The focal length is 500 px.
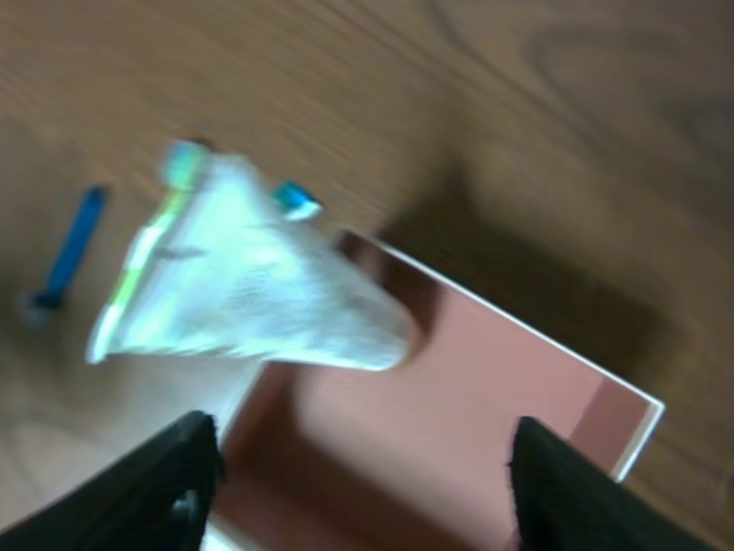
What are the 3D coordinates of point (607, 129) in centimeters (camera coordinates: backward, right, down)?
(-34.4, 16.7, -10.1)

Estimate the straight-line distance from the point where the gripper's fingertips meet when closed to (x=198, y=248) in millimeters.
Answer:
106

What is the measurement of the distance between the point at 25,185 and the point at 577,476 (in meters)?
0.481

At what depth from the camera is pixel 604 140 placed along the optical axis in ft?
1.130

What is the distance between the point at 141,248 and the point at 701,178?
0.410m

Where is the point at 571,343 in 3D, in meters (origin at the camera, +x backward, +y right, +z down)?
(-0.341, 0.139, 0.046)

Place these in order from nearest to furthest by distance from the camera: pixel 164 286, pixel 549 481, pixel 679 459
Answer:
pixel 549 481
pixel 164 286
pixel 679 459

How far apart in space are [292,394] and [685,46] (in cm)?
36.7

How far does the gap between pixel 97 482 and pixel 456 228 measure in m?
0.315

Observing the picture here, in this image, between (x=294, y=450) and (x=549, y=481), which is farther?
(x=294, y=450)

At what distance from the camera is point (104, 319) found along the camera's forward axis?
1.288ft

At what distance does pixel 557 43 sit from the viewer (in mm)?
352

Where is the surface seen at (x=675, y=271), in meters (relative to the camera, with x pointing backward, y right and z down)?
(-0.333, 0.206, -0.003)

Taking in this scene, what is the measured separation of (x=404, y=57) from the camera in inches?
14.50

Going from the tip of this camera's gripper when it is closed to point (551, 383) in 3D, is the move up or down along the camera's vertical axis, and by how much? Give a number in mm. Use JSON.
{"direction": "down", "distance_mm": 39}

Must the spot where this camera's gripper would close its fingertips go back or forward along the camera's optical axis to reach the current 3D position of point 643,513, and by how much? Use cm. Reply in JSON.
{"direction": "back", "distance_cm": 3.5}

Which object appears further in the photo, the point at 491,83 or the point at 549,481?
the point at 491,83

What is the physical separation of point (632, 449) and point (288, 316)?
0.609 feet

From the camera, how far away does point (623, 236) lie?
33.9 cm

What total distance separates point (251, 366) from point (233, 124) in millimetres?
189

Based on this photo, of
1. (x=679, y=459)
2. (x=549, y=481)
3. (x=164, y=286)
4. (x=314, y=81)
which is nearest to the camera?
(x=549, y=481)

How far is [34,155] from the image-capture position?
16.25 inches

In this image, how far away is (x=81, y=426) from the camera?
39.3 centimetres

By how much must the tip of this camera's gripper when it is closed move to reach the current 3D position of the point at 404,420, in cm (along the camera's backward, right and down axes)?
(-26.0, 2.9, 6.9)

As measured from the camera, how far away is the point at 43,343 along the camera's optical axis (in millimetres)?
403

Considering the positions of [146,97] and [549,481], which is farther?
[146,97]

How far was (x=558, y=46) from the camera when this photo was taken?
35.2cm
